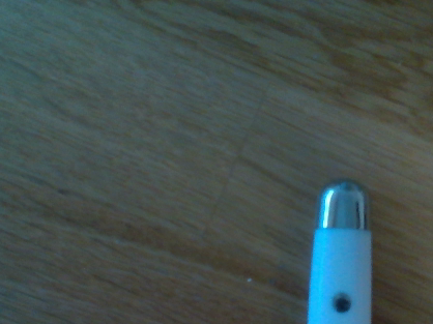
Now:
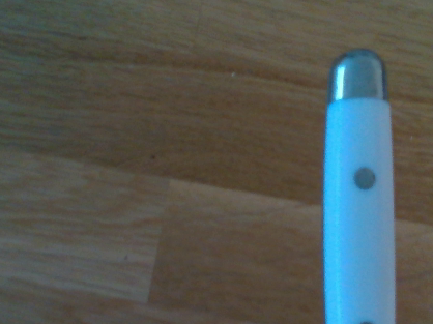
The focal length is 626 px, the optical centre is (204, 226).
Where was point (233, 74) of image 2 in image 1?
[251, 280]
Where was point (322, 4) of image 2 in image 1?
[400, 208]
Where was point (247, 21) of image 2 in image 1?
[286, 211]
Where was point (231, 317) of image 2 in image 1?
out of view
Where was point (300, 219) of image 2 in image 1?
out of view
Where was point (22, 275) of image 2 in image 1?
out of view
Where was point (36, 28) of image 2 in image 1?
[8, 168]
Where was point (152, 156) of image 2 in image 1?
out of view
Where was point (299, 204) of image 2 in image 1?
out of view
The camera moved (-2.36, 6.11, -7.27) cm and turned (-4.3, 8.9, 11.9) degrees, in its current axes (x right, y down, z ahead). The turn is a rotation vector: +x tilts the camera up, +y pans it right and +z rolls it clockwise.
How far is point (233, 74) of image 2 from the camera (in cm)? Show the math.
Same point in image 1: (251, 280)
Lens distortion: small
Without the rotation = (251, 280) rotated by (4.3, -8.9, -11.9) degrees = (159, 232)
Parallax in y = 232 − 74 = 158 px
Pixels from centre = 232 − 226 = 6 px
Depth = (focal length × move down − pixels from centre × move ahead) / parallax = (626 × 6.11 − 6 × (-7.27)) / 158 = (3824.86 − (-43.62)) / 158 = 3868.48 / 158 = 24.5 cm
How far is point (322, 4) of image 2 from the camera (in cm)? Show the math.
Same point in image 1: (400, 208)
Lens distortion: small
Without the rotation = (400, 208) rotated by (4.3, -8.9, -11.9) degrees = (287, 133)
Parallax in y = 133 − 4 = 129 px
Pixels from centre = 133 − 226 = -93 px
Depth = (focal length × move down − pixels from centre × move ahead) / parallax = (626 × 6.11 − (-93) × (-7.27)) / 129 = (3824.86 − 676.11) / 129 = 3148.75 / 129 = 24.4 cm
